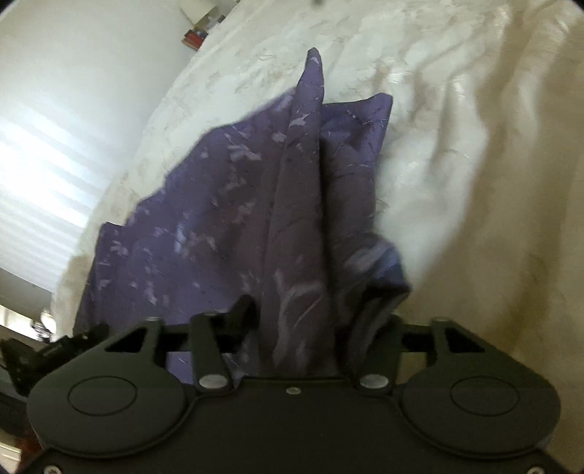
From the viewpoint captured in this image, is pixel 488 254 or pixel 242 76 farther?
pixel 242 76

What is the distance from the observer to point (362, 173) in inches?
5.24

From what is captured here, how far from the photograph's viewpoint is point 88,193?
3.961 feet

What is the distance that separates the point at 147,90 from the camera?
4.188 ft

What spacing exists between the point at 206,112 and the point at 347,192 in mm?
417

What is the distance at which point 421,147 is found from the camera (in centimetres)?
15.6

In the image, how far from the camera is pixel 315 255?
11.1 centimetres

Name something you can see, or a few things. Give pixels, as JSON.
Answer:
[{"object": "cloth", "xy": [219, 226]}]

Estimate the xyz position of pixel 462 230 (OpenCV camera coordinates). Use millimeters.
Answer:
(86, -7, 123)

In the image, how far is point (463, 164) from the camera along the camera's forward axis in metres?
0.135

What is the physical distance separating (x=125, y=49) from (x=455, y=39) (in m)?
1.778

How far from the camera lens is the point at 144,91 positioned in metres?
1.266

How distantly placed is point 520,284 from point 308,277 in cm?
10.2

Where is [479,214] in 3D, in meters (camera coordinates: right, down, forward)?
(0.098, -0.016, 0.123)

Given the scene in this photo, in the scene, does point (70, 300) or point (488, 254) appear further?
point (70, 300)

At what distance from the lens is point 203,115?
1.426 feet

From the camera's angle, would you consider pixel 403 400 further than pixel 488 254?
No

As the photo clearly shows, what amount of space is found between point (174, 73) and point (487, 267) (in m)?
1.857
